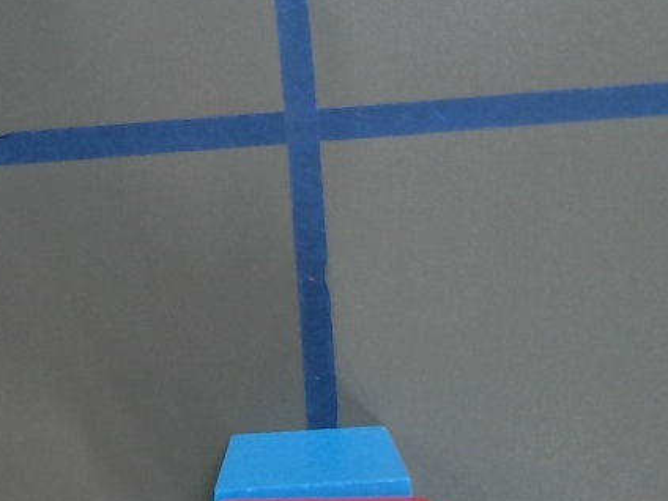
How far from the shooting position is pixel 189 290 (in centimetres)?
22.1

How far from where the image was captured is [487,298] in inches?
8.93

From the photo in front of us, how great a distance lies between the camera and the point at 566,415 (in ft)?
0.75

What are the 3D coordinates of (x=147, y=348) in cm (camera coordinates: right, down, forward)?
(-5.7, 3.0, 22.1)

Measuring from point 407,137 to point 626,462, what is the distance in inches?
4.71

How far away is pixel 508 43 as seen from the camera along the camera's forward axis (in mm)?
225

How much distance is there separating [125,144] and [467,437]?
0.14m

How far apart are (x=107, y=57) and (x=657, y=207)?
17.3 centimetres

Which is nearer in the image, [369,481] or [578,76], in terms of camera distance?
[369,481]

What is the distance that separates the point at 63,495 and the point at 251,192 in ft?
0.36

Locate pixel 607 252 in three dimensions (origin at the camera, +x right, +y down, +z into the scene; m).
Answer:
(0.083, 0.001, 0.229)

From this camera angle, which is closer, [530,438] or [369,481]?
[369,481]

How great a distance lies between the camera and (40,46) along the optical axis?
0.709 feet

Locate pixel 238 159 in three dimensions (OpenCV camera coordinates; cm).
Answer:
(-2.9, -2.8, 22.1)

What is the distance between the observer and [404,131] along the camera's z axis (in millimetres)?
224

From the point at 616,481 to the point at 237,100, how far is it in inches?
6.47

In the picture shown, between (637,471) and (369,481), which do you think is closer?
(369,481)

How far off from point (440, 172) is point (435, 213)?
0.01 metres

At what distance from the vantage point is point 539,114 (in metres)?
0.23

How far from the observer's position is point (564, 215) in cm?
22.7

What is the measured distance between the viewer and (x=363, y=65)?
22.2cm
